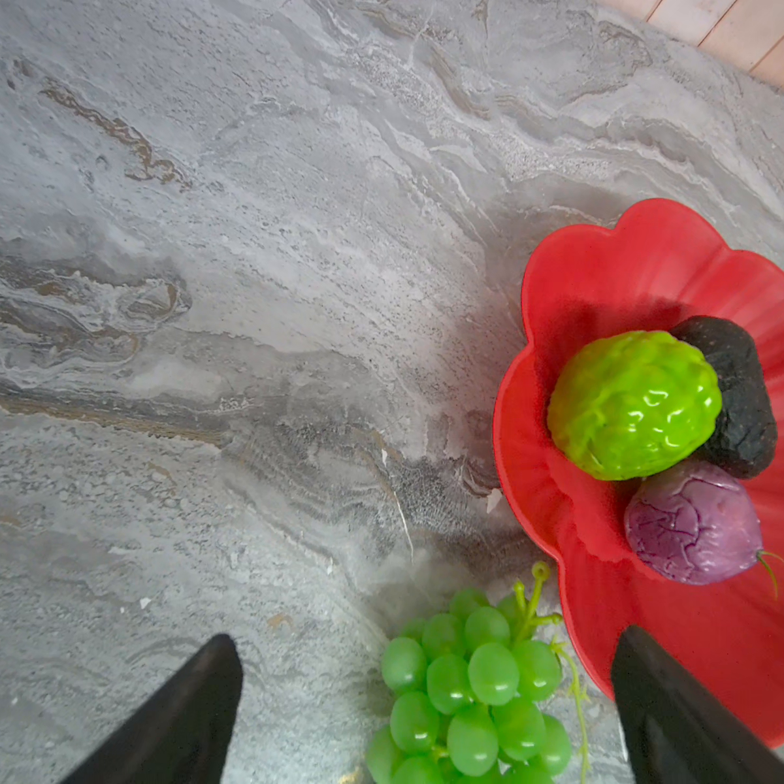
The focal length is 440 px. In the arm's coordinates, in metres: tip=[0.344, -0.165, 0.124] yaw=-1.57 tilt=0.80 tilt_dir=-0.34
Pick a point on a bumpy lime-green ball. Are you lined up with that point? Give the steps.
Bumpy lime-green ball: pixel (636, 398)
Spot straight below the gripper: (338, 596)
Gap right in the image ≈ 0.117 m
Gap up in the image ≈ 0.078 m
Image right, in the arm's axes = (cos(yaw), sin(yaw)) = (cos(-1.57), sin(-1.57)) = (0.001, -1.000)
Image up, in the arm's axes = (-sin(yaw), cos(yaw)) = (1.000, 0.001)
Move = gap right × image right + gap up × image up = 0.117 × (0.001, -1.000) + 0.078 × (1.000, 0.001) = (0.078, -0.117) m
Goal = tip + move = (0.344, -0.165) + (0.078, -0.117) = (0.422, -0.282) m
Length of the move = √(0.078² + (-0.117)²) = 0.141 m
Lined up (within 0.02 m)? 0.141 ≥ 0.02, so no
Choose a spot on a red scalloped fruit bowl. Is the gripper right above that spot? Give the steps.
Red scalloped fruit bowl: pixel (641, 276)
Spot straight below the gripper: (338, 596)
Gap right in the image ≈ 0.166 m
Gap up in the image ≈ 0.163 m
Image right, in the arm's axes = (cos(yaw), sin(yaw)) = (cos(-1.57), sin(-1.57)) = (0.001, -1.000)
Image up, in the arm's axes = (-sin(yaw), cos(yaw)) = (1.000, 0.001)
Move = gap right × image right + gap up × image up = 0.166 × (0.001, -1.000) + 0.163 × (1.000, 0.001) = (0.163, -0.166) m
Goal = tip + move = (0.344, -0.165) + (0.163, -0.166) = (0.507, -0.331) m
Length of the move = √(0.163² + (-0.166)²) = 0.233 m
Lined up (within 0.02 m)? 0.233 ≥ 0.02, so no
